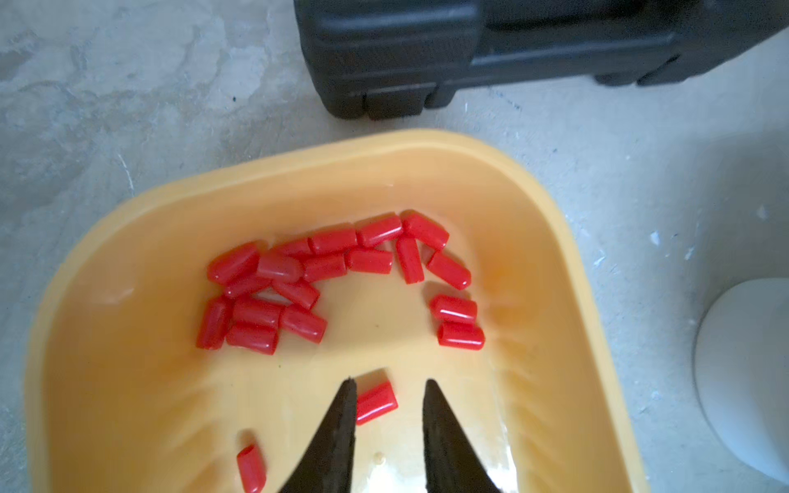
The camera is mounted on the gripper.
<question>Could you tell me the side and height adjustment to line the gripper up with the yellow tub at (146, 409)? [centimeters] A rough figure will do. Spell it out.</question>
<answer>Nine centimetres left and one centimetre down</answer>
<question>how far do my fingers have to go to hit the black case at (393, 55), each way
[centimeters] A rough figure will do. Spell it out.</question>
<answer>Zero centimetres right, ten centimetres up and seven centimetres forward</answer>
